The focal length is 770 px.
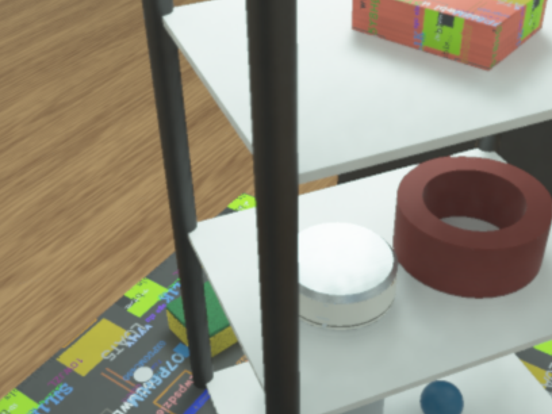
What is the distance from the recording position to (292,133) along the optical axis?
1.120ft

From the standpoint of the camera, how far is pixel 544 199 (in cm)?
58.0

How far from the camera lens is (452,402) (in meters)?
0.686

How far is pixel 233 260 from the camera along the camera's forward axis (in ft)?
1.987

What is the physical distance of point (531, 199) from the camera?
0.580 meters

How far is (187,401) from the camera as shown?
0.742 meters

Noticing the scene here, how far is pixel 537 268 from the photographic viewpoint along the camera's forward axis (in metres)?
0.578

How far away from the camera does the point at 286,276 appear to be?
1.281 feet

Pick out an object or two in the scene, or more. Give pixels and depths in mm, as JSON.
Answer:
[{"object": "box", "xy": [449, 11], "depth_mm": 444}, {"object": "can", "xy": [345, 276], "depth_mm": 538}, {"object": "ball", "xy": [441, 402], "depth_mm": 686}]
